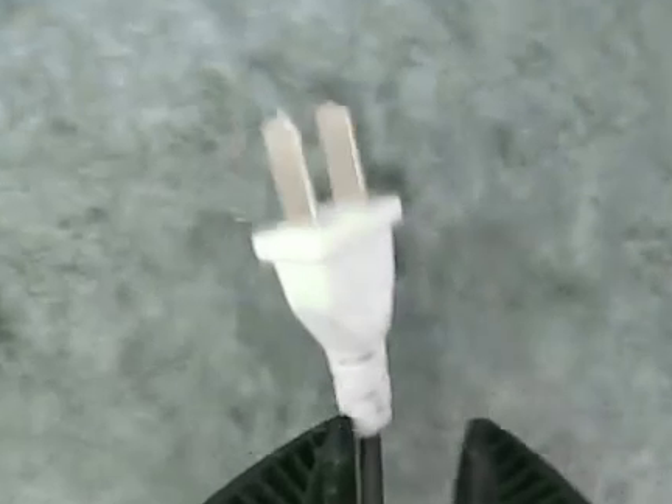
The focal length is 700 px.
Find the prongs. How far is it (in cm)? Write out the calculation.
Position in the image: (341, 151)
Opposite edges: (329, 101), (351, 200)
Size in the image = √((351 - 329)² + (200 - 101)²) = 101 px
Real size ≈ 1.7 cm
Depth = focal length · real size / size in the image = 700 · 1.7 / 101 = 11.8 cm
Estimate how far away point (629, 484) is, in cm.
14.3
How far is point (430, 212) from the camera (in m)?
0.12
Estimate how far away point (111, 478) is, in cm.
13.0
